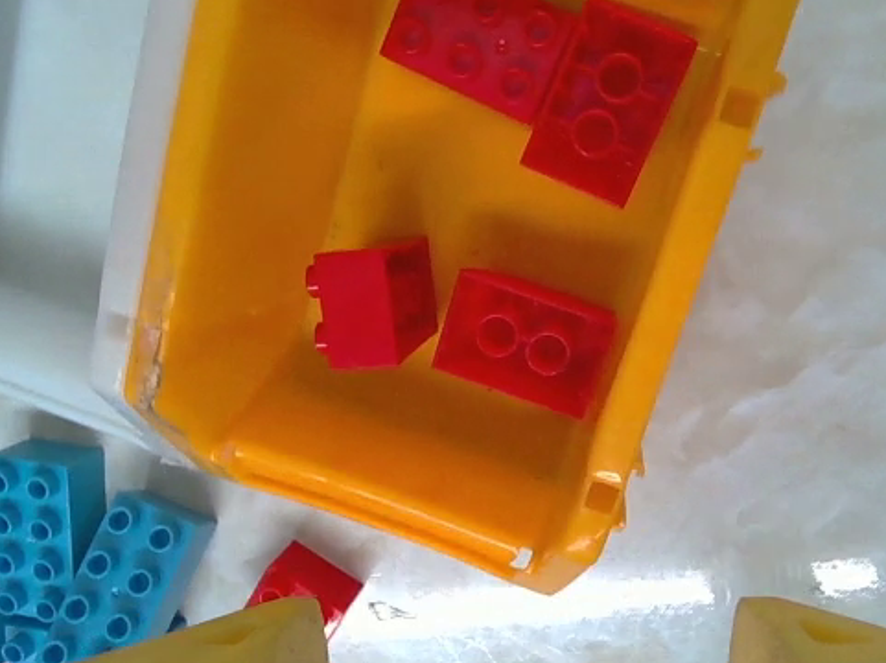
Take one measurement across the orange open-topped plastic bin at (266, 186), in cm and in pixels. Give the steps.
Physical span ≈ 13.1 cm
Edge pixels: (130, 118), (704, 266)
Span in the image = sqrt((704 - 130)^2 + (266 - 118)^2) = 593 px
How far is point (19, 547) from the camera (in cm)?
26.3
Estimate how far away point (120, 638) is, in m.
0.244
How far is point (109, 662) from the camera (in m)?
0.072
